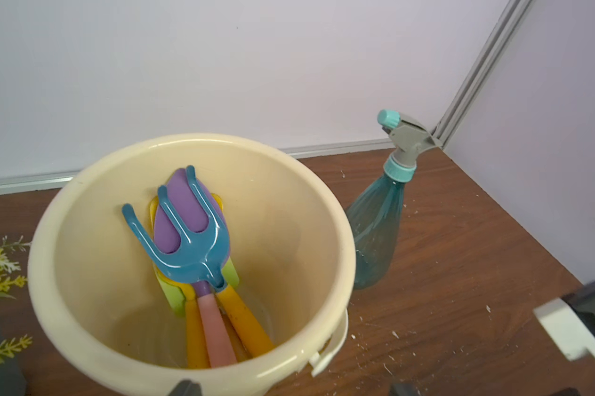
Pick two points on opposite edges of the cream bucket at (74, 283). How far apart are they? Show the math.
Real size ≈ 19.6 cm
Edge pixels: (36, 229), (343, 312)
Apparent size = √((343 − 36)² + (312 − 229)²) = 318 px
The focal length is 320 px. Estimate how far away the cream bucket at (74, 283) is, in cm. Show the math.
Distance = focal length × real size ÷ apparent size = 320 × 19.6 ÷ 318 = 19.7 cm
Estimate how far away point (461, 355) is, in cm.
39.9
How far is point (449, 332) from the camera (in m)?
0.418
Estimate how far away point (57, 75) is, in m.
0.406
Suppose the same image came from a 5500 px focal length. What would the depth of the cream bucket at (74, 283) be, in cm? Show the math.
Distance = focal length × real size ÷ apparent size = 5500 × 19.6 ÷ 318 = 339.0 cm
